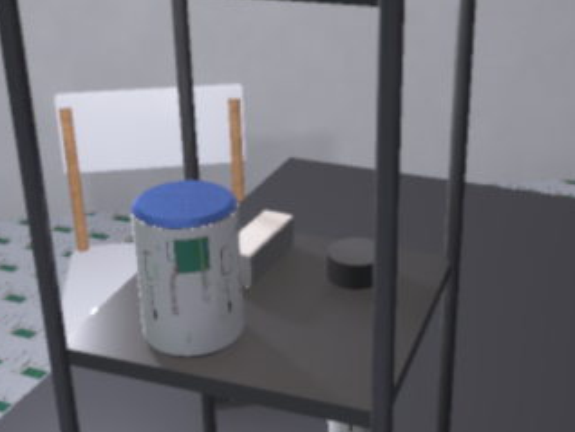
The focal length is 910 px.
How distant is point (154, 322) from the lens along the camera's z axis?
0.650 meters

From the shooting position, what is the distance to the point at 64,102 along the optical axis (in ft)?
6.767

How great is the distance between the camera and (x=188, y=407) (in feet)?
3.555

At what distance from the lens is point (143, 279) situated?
0.642 meters

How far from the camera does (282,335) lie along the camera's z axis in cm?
68.1

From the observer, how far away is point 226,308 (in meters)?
0.650

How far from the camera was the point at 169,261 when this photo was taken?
62.0 cm

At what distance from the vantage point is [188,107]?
0.810 m

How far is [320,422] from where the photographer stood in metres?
1.052
